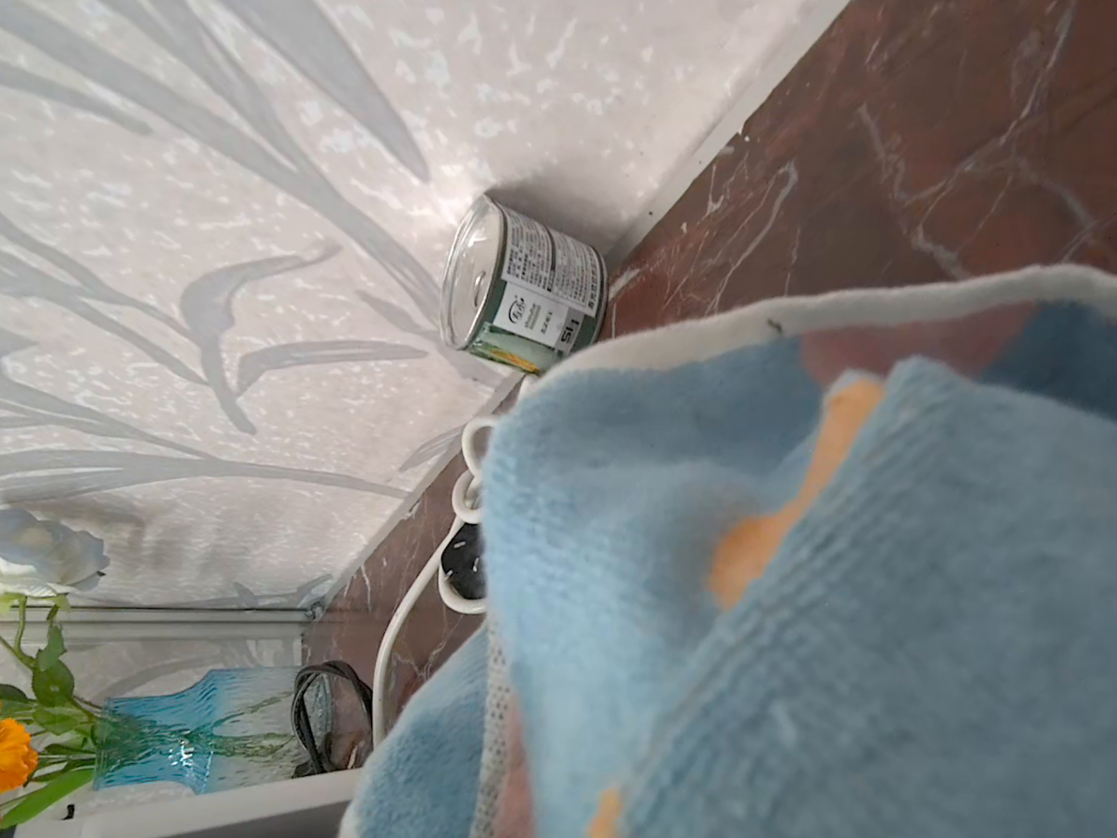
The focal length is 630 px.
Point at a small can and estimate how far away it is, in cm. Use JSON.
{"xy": [524, 292], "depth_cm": 30.9}
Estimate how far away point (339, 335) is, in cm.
41.1
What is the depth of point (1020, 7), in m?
0.183
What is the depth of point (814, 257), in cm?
23.2
